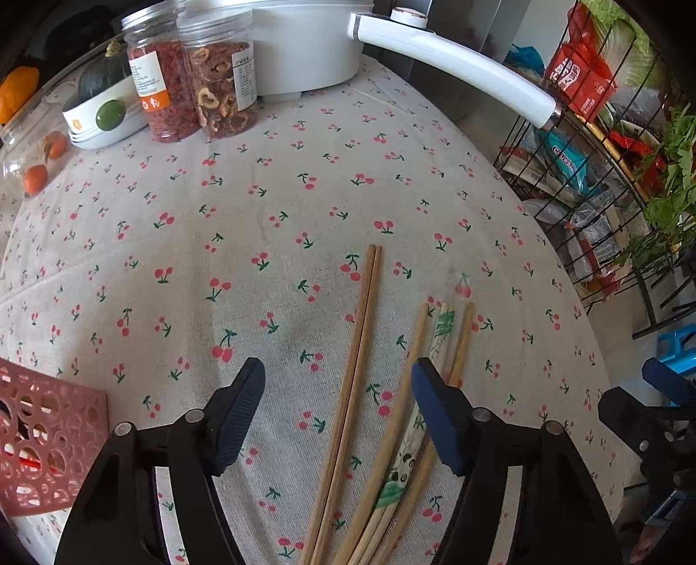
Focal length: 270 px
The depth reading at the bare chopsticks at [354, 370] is 0.14 metres.
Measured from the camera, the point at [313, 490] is 0.11 metres away.
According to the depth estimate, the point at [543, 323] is 0.16 metres from the camera.
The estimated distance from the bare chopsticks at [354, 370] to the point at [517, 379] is 0.11 metres.
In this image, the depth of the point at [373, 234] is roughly 0.17 metres.
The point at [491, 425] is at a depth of 0.07 metres.
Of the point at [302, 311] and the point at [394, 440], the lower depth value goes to the point at [394, 440].
